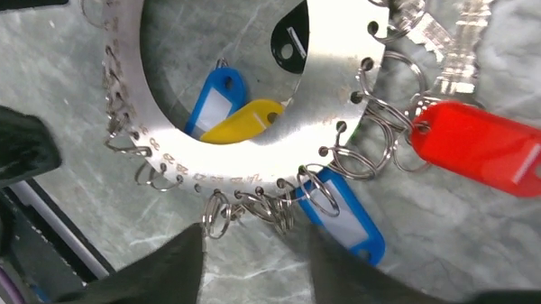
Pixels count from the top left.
Query: Could you work out how far sideways the hand must move to line up with the red key located at (499, 152)?
A. left by 80 mm
B. right by 80 mm
Result: B. right by 80 mm
Query: In which direction and by how much should the end effector translate sideways to align with the blue key located at (223, 95)? (in millimeters)
Result: Left by 15 mm
Query: Determine if the end effector, advanced 120 mm along its pointing direction, would still be short of the blue key located at (223, 95).
A. No
B. Yes
Result: A. No
Query: Gripper aimed at the yellow-headed key located at (257, 115), within 20 mm?
A. Yes
B. No
Result: B. No
